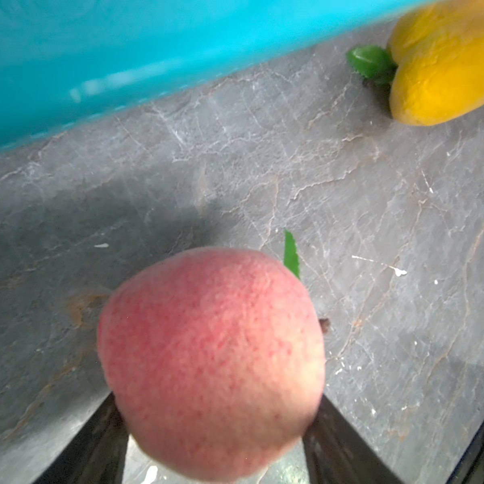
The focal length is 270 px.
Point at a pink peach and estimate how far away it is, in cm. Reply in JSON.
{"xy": [210, 361], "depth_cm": 7.4}
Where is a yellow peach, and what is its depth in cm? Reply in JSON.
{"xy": [449, 62], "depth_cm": 16.1}
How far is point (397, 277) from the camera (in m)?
0.217
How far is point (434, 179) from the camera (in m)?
0.246
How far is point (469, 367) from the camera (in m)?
0.265
